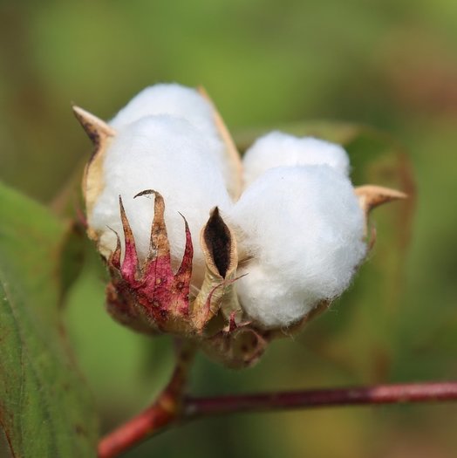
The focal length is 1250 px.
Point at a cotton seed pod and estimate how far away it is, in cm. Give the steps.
Position in the image: (218, 226)
Edges: (90, 163), (346, 283)
Apparent span = sqrt((346 - 90)^2 + (283 - 163)^2) = 283 px
Real span: about 5.3 cm
Depth = focal length * real span / apparent span = 1250 * 5.3 / 283 = 23.4 cm
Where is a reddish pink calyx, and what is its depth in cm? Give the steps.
Position in the image: (153, 274)
Edges: (142, 192), (160, 328)
Apparent span = sqrt((160 - 142)^2 + (328 - 192)^2) = 137 px
Real span: about 2.5 cm
Depth = focal length * real span / apparent span = 1250 * 2.5 / 137 = 22.8 cm
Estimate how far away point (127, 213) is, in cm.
23.5
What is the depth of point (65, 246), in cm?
29.6
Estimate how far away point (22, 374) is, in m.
0.238
